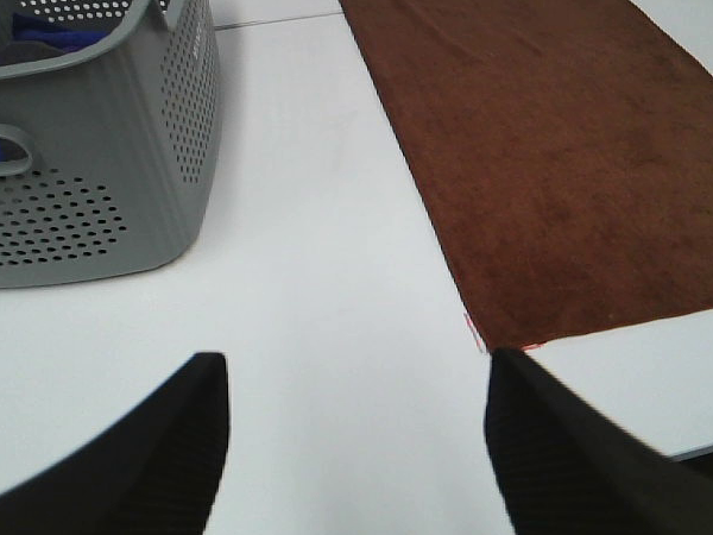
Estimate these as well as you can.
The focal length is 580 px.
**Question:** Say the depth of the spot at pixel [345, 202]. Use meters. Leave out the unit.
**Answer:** 0.494

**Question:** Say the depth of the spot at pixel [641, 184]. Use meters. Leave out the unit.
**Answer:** 0.497

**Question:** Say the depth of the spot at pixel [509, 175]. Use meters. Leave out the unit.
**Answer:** 0.508

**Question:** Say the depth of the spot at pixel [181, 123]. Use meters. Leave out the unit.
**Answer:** 0.423

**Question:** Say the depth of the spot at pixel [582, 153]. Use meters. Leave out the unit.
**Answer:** 0.522

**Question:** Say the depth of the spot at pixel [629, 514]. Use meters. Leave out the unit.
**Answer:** 0.067

